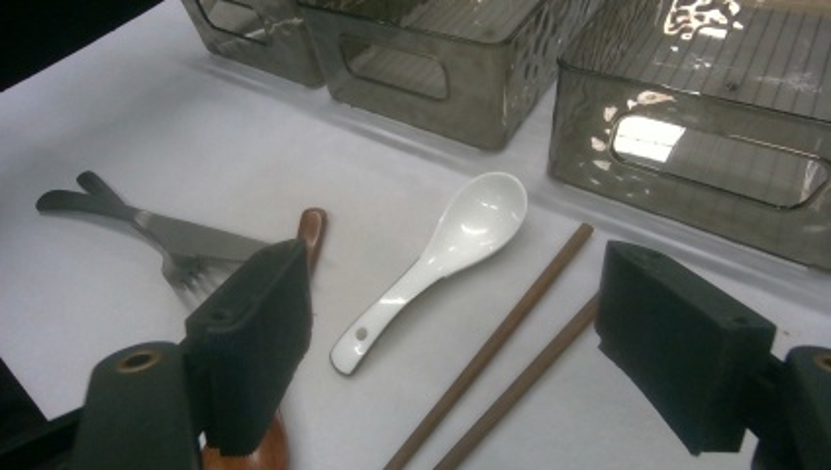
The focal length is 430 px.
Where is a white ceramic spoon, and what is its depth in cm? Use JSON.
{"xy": [483, 216], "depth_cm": 25.0}
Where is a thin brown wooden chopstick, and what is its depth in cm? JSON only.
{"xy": [496, 339], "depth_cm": 20.4}
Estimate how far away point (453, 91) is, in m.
0.25
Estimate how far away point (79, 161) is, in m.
0.34
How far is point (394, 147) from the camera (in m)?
0.30
